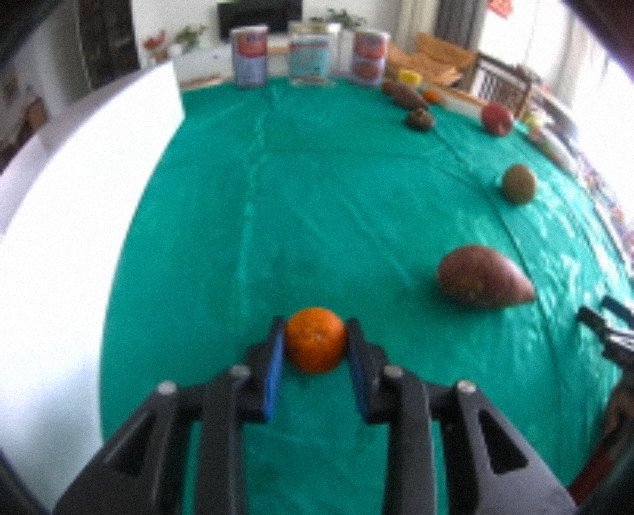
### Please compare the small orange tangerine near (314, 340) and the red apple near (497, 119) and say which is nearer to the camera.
small orange tangerine

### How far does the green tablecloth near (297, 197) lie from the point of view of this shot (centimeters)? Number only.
18.6

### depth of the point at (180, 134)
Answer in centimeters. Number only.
24.9

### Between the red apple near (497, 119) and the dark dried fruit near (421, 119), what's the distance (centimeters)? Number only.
19.5

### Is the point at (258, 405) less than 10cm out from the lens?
Yes.

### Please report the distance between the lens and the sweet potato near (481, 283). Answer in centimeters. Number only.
11.6

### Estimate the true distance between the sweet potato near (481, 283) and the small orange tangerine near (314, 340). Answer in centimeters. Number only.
9.9

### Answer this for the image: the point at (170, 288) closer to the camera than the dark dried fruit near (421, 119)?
Yes.

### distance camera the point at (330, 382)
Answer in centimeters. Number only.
11.6

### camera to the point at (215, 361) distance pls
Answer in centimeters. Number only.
11.8

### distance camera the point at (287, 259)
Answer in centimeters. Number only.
15.5

